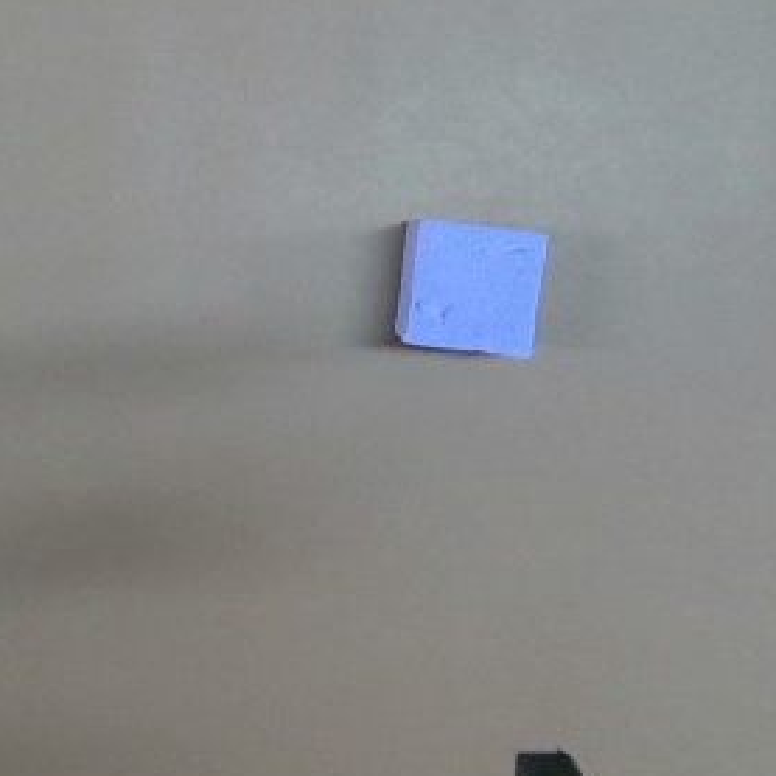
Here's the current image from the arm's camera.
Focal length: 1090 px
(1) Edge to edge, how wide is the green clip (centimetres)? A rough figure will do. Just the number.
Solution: Not found
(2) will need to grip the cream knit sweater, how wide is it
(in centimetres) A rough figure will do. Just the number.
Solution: Not in frame
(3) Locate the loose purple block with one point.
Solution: (469, 284)
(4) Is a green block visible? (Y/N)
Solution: N
